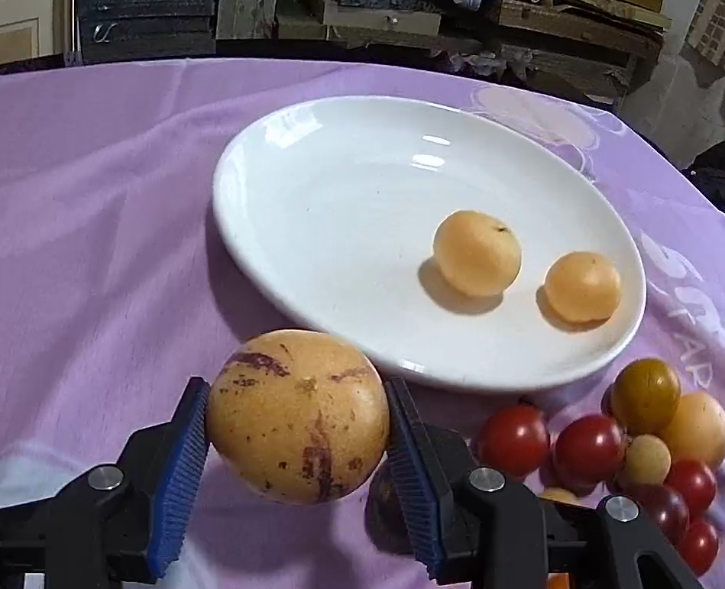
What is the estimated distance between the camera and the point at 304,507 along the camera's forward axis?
163 millimetres

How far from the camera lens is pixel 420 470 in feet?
0.300

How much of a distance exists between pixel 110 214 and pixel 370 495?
217 millimetres

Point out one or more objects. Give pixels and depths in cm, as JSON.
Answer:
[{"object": "speckled yellow fruit", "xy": [296, 415], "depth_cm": 9.9}]

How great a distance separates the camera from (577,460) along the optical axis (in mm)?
174

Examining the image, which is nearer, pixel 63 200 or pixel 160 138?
pixel 63 200

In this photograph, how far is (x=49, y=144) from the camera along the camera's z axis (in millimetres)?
306

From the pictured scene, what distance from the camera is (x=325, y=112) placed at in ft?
1.066

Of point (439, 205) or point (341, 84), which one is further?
point (341, 84)

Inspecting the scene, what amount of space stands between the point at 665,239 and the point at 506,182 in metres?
0.174

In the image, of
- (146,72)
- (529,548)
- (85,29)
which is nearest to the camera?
(529,548)

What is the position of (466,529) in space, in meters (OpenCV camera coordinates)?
(0.020, 0.042, 0.076)

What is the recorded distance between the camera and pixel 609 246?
0.276 m

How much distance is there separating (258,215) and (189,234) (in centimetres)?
3.9

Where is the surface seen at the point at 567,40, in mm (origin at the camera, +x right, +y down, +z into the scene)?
(690, -794, 1254)

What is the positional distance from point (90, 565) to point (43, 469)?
112 millimetres

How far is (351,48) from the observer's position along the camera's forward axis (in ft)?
3.988

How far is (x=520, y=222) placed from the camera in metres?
0.315
